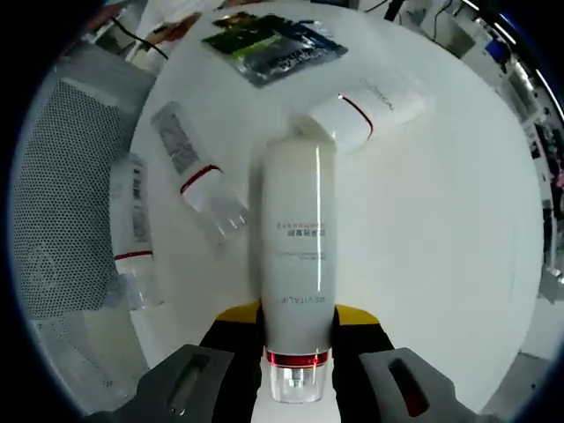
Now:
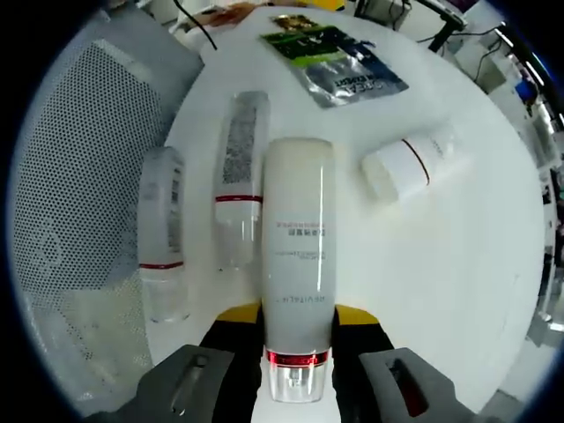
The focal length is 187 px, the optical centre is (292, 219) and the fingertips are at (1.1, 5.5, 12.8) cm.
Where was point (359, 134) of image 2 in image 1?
[295, 102]
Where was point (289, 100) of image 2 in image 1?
[227, 89]
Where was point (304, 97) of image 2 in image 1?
[242, 83]
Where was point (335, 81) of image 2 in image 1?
[269, 61]
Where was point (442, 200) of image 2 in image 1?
[395, 151]
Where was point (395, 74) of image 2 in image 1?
[333, 42]
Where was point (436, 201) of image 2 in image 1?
[387, 152]
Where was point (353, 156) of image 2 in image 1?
[291, 123]
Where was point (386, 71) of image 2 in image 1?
[324, 41]
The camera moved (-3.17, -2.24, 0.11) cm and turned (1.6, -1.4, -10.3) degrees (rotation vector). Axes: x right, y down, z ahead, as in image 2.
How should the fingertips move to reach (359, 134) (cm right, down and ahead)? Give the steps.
Same point in image 1: (295, 102)
Lens distortion: too large to triangulate
Estimated depth ≈ 13.7 cm
Right of the camera ≈ 5.6 cm
Down from the camera ≈ -7.1 cm
From the fingertips = (right, down, depth) − fingertips = (5.6, -7.1, 13.7) − (1.1, 5.5, 12.8) = (4.5, -12.6, 0.9) cm
Would the fingertips close on that exact spot? no
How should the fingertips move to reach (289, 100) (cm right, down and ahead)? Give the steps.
Same point in image 1: (227, 89)
Lens distortion: too large to triangulate
Estimated depth ≈ 13.8 cm
Right of the camera ≈ -0.3 cm
Down from the camera ≈ -10.3 cm
From the fingertips = (right, down, depth) − fingertips = (-0.3, -10.3, 13.8) − (1.1, 5.5, 12.8) = (-1.4, -15.8, 1.0) cm
Would the fingertips close on that exact spot? no
